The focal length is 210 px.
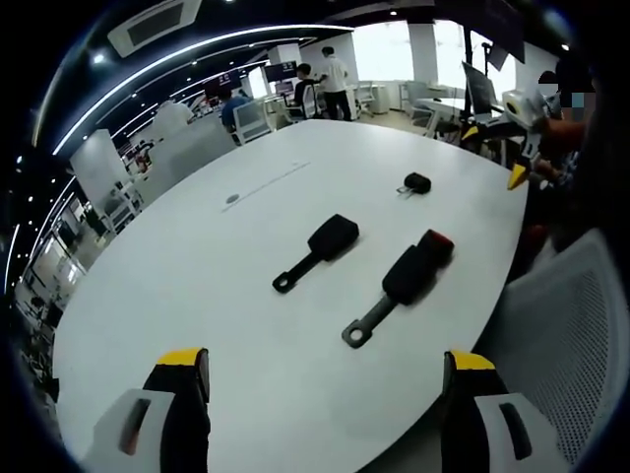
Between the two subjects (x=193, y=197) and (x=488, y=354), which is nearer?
(x=488, y=354)

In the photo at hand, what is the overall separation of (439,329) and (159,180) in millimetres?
1435

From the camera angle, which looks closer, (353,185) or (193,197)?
(353,185)

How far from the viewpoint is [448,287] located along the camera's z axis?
0.830 ft

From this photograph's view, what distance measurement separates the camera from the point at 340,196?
0.432 meters

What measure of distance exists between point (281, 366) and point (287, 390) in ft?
0.109

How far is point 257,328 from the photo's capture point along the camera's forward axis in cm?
26.4

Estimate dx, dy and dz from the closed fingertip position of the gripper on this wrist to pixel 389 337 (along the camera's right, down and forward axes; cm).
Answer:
(7.5, 4.6, 11.2)

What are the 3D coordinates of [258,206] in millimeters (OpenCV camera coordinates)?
(-155, -103, 465)

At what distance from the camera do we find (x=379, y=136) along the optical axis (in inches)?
26.22

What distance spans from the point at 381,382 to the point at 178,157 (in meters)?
1.320

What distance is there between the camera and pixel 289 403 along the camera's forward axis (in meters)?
0.191

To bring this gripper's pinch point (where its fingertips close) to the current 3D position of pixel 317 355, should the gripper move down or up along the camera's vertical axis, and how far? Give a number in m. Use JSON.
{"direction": "down", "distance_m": 0.067}

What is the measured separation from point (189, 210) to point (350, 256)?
1.748 feet

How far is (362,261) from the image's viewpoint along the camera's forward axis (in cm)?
31.0

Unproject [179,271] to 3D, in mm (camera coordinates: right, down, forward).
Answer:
(-310, 45, 369)

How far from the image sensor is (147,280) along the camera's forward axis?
373 mm

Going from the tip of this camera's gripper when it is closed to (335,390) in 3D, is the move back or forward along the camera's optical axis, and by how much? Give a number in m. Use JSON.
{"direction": "forward", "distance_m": 0.080}

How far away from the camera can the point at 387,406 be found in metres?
0.173

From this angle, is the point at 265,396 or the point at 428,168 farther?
the point at 428,168

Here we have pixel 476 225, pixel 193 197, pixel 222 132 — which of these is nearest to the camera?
pixel 476 225

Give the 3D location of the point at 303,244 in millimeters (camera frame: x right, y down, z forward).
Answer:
(-35, -10, 354)

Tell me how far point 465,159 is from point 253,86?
181.76 inches

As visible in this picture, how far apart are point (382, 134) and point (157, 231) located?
0.869 meters

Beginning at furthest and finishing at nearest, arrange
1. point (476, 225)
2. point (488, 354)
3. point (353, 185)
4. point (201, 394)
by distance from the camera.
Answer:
point (353, 185)
point (476, 225)
point (488, 354)
point (201, 394)

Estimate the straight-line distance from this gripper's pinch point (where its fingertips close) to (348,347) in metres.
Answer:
0.129

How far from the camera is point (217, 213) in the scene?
0.487 meters
